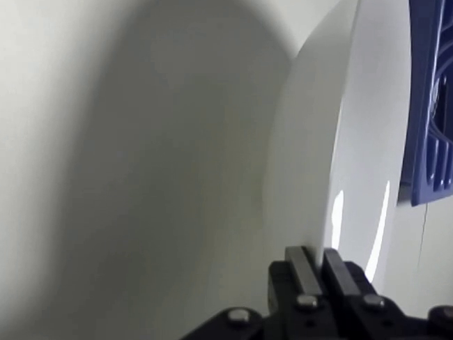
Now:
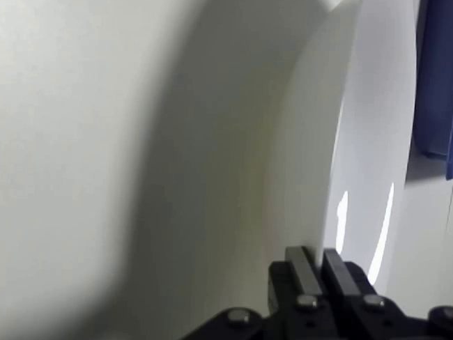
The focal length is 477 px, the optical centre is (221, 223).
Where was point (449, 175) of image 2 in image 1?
[414, 201]
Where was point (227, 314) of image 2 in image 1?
on the gripper
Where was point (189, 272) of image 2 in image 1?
[174, 294]
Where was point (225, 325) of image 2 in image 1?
on the gripper
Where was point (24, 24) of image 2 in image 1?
[44, 108]
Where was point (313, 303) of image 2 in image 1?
on the gripper
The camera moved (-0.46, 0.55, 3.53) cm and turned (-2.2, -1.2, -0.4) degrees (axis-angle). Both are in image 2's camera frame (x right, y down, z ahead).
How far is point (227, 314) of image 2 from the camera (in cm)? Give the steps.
In image 1: it moves with the camera, so can't triangulate
Estimated depth: about 12.3 cm
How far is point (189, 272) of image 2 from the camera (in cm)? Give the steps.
In image 1: (174, 294)
Lens distortion: small
Without the rotation = (174, 294) rotated by (2.2, 1.2, 0.4) degrees = (184, 275)
Shift in x = 184 - 189 = -5 px, too small to triangulate
Estimated depth: about 19.1 cm
